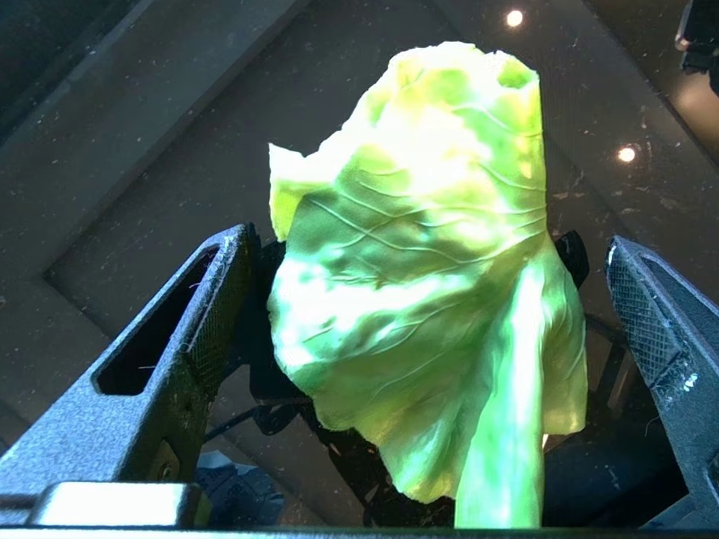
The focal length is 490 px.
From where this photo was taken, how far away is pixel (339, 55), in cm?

17.7

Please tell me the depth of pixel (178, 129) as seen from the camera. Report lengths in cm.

17.0

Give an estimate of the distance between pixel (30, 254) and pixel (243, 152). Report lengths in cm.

7.4

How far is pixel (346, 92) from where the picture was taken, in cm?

18.0

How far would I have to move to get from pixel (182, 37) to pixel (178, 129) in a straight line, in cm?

3.0

